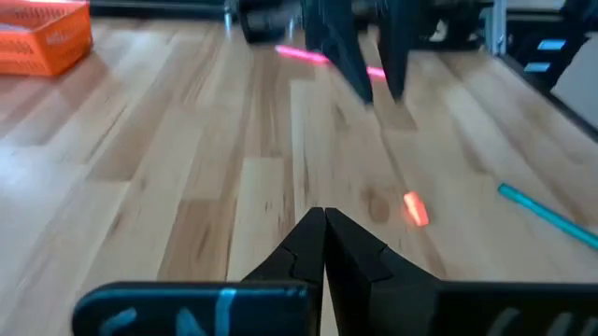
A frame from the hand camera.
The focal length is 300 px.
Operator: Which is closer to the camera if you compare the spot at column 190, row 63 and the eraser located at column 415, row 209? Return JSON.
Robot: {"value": "eraser located at column 415, row 209"}
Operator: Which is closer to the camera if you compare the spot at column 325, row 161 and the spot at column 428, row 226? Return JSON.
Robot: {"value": "spot at column 428, row 226"}
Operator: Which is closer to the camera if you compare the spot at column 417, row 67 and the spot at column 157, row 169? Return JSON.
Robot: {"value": "spot at column 157, row 169"}
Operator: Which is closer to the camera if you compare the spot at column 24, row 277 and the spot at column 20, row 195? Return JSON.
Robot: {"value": "spot at column 24, row 277"}
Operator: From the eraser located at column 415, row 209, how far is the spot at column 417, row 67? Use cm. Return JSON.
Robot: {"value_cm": 27.2}
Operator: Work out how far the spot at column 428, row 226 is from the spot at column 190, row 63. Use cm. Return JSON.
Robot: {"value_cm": 35.4}
